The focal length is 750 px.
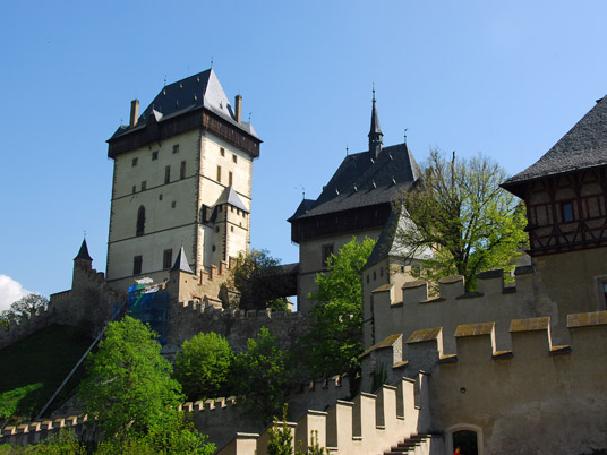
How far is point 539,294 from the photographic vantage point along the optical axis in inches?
777

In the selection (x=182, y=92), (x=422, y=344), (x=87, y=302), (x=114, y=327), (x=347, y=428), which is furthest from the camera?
(x=182, y=92)

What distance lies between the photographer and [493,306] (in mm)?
20151

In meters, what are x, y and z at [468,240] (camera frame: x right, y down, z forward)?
(6.05, 0.48, 27.58)

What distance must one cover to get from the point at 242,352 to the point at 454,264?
1271cm

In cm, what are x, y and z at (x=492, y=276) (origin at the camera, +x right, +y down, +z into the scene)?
(511, 134, 2037)

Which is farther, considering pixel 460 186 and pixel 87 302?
pixel 87 302

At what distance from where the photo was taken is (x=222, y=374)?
3304 centimetres

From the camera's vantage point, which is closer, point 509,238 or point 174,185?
point 509,238

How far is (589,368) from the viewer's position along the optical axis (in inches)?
588

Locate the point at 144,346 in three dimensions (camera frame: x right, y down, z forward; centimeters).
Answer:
(-703, 528, 3336)

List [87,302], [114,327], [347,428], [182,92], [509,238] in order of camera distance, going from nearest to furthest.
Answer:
1. [347,428]
2. [509,238]
3. [114,327]
4. [87,302]
5. [182,92]

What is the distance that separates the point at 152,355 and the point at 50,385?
10940mm

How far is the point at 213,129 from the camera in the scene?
188 ft

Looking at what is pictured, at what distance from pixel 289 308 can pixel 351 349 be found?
67.3 feet

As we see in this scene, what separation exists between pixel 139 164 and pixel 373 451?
1894 inches

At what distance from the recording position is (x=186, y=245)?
5290 cm

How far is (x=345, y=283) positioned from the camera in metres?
34.5

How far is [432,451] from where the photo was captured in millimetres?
15403

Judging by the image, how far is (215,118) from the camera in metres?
57.9

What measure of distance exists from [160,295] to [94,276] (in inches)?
397

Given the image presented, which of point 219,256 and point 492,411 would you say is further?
point 219,256

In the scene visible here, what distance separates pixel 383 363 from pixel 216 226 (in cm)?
3745
